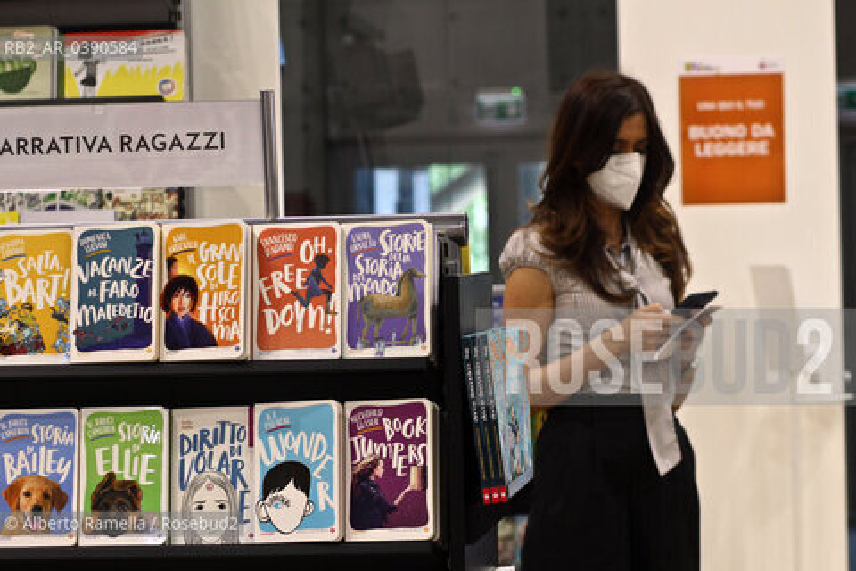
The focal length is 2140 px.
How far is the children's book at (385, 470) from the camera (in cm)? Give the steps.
Opposite edges: (391, 400), (391, 541)
Actual size: about 26.7 cm
Apparent size = 541 - 400 = 141 px
Distance = focal length * actual size / apparent size = 2140 * 26.7 / 141 = 405.2 cm
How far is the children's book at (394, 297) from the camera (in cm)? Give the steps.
Opposite edges: (388, 221), (388, 357)
Actual size: about 25.9 cm
Apparent size = 357 - 221 = 136 px
Distance = focal length * actual size / apparent size = 2140 * 25.9 / 136 = 407.5 cm
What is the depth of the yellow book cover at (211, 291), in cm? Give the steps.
Opposite edges: (205, 221), (205, 360)
Actual size: about 26.5 cm
Apparent size = 360 - 221 = 139 px
Distance = focal length * actual size / apparent size = 2140 * 26.5 / 139 = 408.0 cm
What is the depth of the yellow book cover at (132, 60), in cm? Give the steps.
Opposite edges: (62, 65), (187, 65)
Actual size: about 37.8 cm
Apparent size = 187 - 62 = 125 px
Distance = focal length * actual size / apparent size = 2140 * 37.8 / 125 = 647.1 cm
